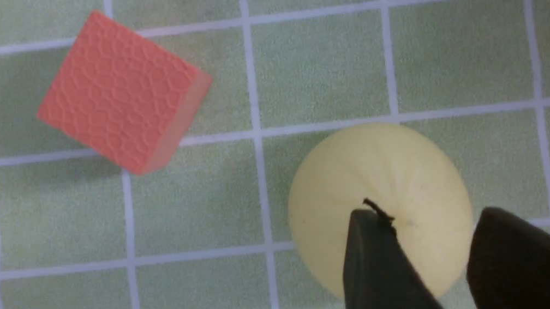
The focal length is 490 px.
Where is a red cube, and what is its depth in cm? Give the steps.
Pixel: (120, 90)
Edge pixels: (94, 149), (155, 43)
Size in the image = √((155 - 94)² + (149 - 43)²) = 122 px
Real size ≈ 3.5 cm
Distance = focal length × real size / size in the image = 490 × 3.5 / 122 = 14.1 cm
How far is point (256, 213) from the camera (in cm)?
17.2
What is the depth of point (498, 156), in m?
0.17
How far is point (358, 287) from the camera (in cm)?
8.2
